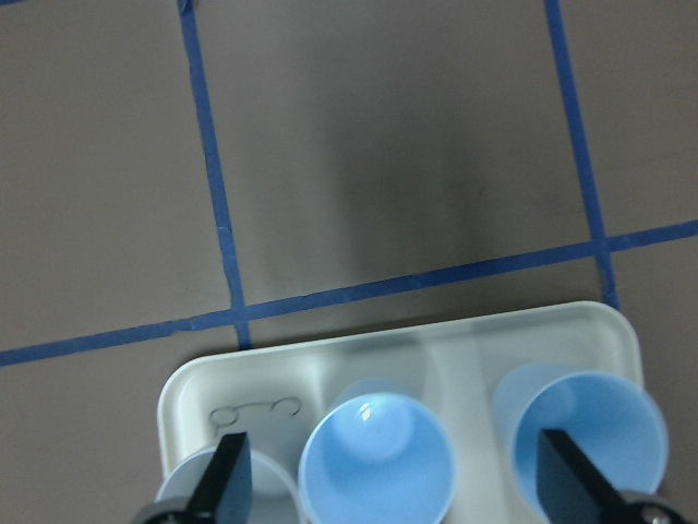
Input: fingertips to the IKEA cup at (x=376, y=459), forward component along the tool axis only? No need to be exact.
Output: That'd be 5 in.
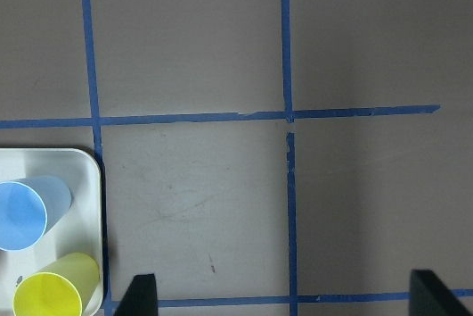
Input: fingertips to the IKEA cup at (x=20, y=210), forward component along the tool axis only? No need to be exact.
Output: That'd be 13 in.
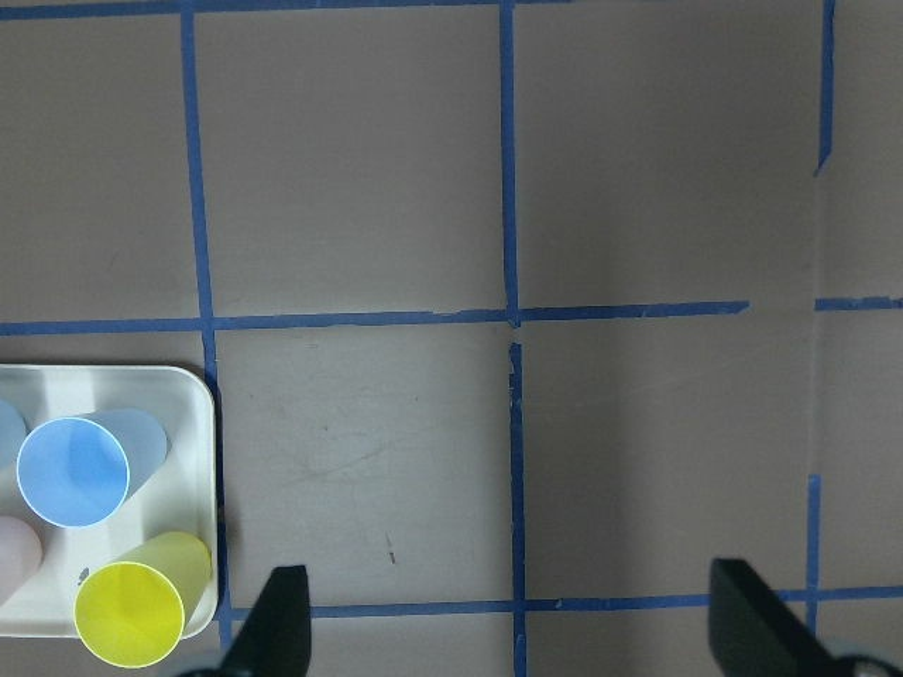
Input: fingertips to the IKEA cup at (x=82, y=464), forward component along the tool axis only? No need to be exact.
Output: That'd be 12 in.
